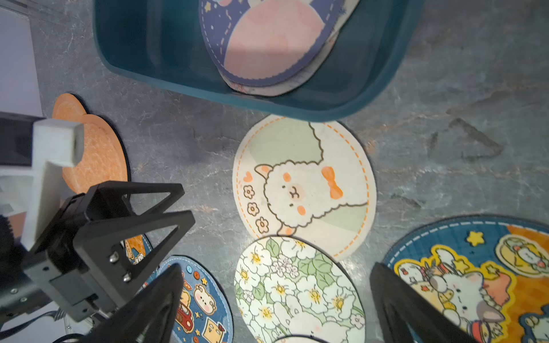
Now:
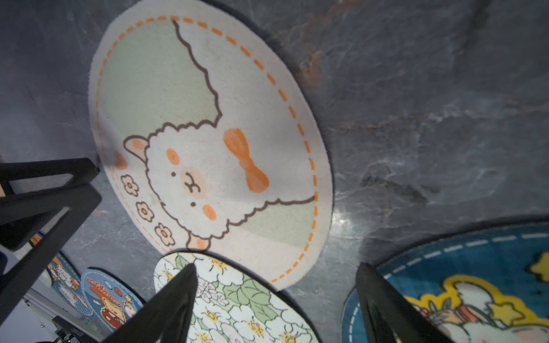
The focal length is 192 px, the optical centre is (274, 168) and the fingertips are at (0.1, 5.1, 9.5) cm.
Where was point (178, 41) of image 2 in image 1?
[308, 126]
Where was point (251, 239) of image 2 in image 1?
[325, 227]
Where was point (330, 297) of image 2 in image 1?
[369, 266]
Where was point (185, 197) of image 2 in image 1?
[287, 200]
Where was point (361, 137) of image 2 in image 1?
[391, 176]
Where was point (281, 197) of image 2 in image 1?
[348, 202]
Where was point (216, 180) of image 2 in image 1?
[311, 191]
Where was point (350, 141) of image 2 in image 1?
[386, 177]
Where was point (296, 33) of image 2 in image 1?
[365, 132]
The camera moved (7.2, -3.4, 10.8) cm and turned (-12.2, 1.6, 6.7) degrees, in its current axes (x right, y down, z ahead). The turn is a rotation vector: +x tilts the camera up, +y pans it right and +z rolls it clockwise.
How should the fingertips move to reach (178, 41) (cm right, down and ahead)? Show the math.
Match in image 1: (308, 126)
Lens distortion: small
Corrected for the turn = (308, 126) rotated by (12.2, -1.6, -6.7) degrees = (297, 77)
Disparity in x = 297 − 178 = 119 px
Pixels from centre = 297 − 274 = 23 px
Depth = (focal length × move right − pixels from centre × move ahead) ÷ disparity = (192 × 7.2 − 23 × 10.8) ÷ 119 = (1382.4 − 248.4) ÷ 119 = 1134 ÷ 119 = 9.5 cm
Right of the camera ≈ -4.8 cm
Down from the camera ≈ -5.8 cm
Offset = (right, down, depth) − fingertips = (-4.8, -5.8, 9.5) − (0.1, 5.1, 9.5) = (-4.9, -10.9, 0.0) cm
Would closing now pinch that exact spot? no
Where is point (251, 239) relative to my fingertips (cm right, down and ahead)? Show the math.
Match in image 1: (325, 227)
Lens distortion: small
Corrected for the turn = (325, 227) rotated by (12.2, -1.6, -6.7) degrees = (321, 179)
Disparity in x = 321 − 251 = 70 px
Pixels from centre = 321 − 274 = 47 px
Depth = (focal length × move right − pixels from centre × move ahead) ÷ disparity = (192 × 7.2 − 47 × 10.8) ÷ 70 = (1382.4 − 507.6) ÷ 70 = 874.8 ÷ 70 = 12.5 cm
Right of the camera ≈ -1.5 cm
Down from the camera ≈ 4.3 cm
Offset = (right, down, depth) − fingertips = (-1.5, 4.3, 12.5) − (0.1, 5.1, 9.5) = (-1.6, -0.8, 3.0) cm
Would closing now pinch that exact spot? no
